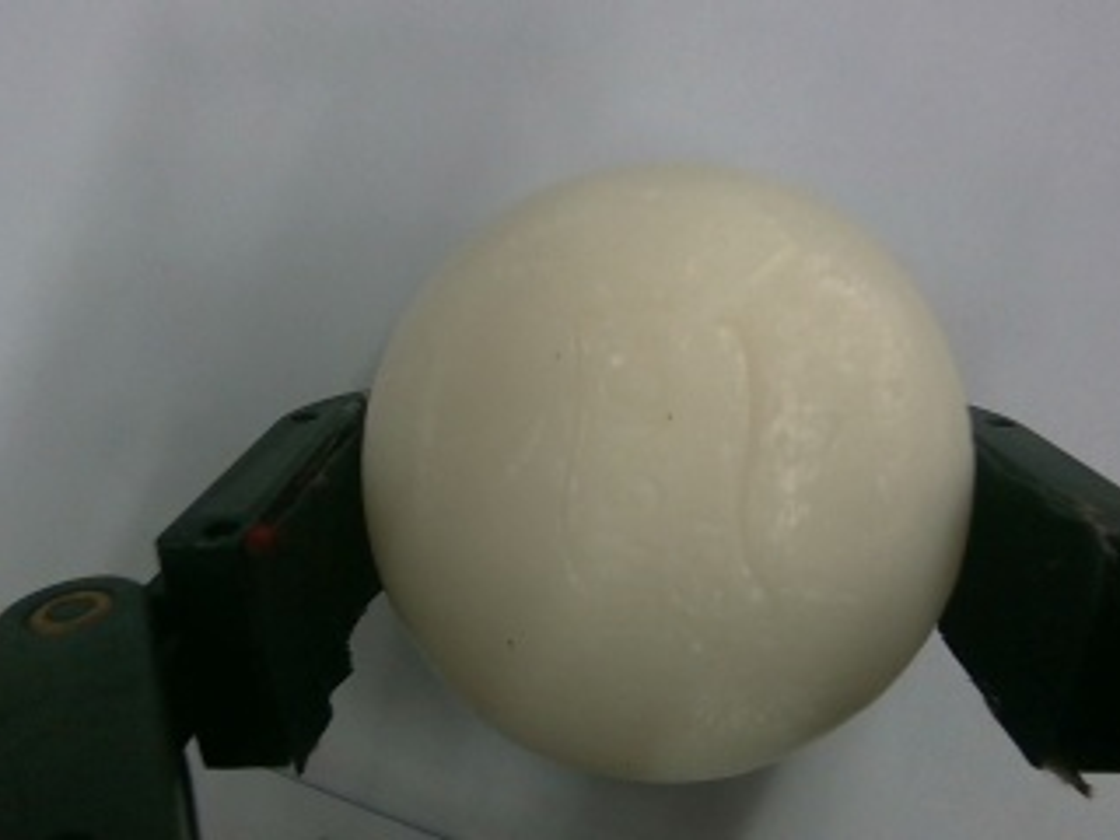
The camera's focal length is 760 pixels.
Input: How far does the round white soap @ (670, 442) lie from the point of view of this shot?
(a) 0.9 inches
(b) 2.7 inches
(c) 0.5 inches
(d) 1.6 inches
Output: (b) 2.7 inches
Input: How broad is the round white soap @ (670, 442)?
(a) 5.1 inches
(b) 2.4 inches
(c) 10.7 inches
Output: (b) 2.4 inches
